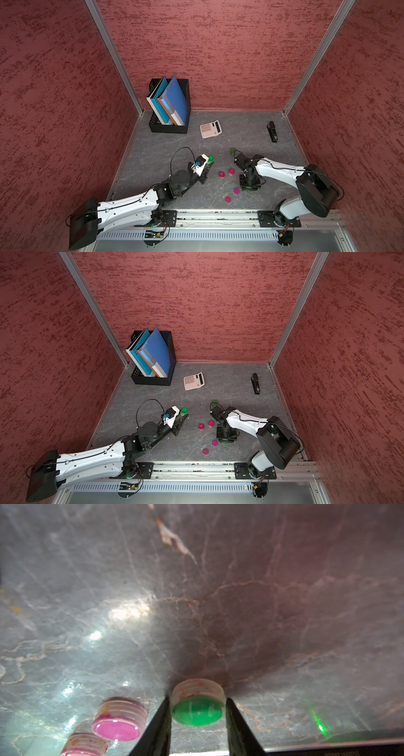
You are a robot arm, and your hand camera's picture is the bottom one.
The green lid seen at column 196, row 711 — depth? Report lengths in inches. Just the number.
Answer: 3.1
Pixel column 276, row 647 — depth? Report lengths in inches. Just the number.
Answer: 2.9
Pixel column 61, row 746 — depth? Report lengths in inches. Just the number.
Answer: 5.3
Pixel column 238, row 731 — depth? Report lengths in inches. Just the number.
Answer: 2.7
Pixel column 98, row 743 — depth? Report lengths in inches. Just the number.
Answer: 4.9
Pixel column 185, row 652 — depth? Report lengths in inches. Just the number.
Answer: 2.9
